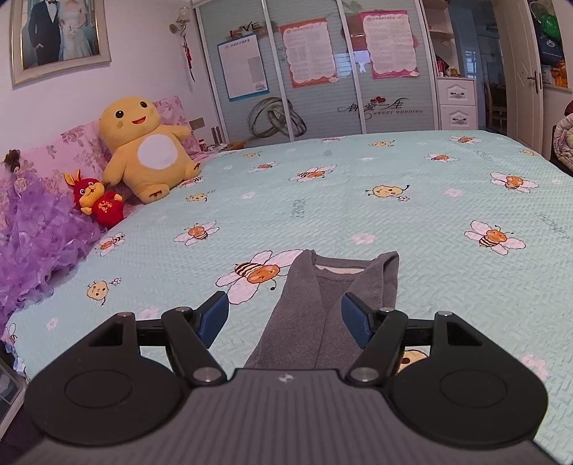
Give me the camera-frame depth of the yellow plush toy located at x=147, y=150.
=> Roughly 115.9 cm.
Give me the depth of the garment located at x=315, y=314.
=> Roughly 36.5 cm.
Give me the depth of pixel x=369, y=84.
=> Roughly 195.8 cm.
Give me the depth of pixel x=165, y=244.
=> Roughly 75.4 cm.
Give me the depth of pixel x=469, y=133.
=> Roughly 116.9 cm.
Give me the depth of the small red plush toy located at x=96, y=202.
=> Roughly 96.0 cm.
